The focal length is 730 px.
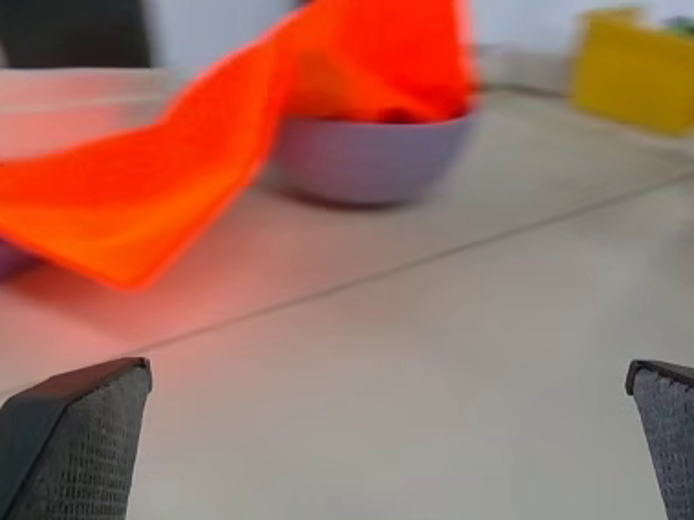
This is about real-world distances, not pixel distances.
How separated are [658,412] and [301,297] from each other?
0.729 ft

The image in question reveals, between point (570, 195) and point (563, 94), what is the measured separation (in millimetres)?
262

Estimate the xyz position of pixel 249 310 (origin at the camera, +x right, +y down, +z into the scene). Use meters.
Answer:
(-0.040, 0.021, 0.296)

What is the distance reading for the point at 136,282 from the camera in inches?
9.46

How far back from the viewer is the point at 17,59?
0.318m

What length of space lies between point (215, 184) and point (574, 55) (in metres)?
0.464

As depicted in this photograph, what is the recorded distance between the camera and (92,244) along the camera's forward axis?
24.4 cm

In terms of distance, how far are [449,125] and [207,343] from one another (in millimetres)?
181

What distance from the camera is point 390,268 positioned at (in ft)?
1.131

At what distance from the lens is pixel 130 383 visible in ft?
0.309

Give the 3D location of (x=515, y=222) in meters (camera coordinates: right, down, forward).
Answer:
(0.094, -0.020, 0.410)

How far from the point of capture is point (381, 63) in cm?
38.2

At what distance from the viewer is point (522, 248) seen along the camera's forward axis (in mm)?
379

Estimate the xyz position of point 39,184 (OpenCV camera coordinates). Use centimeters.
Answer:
(-11.9, -2.9, 28.0)

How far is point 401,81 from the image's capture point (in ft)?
1.277

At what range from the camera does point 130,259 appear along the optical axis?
0.791 ft
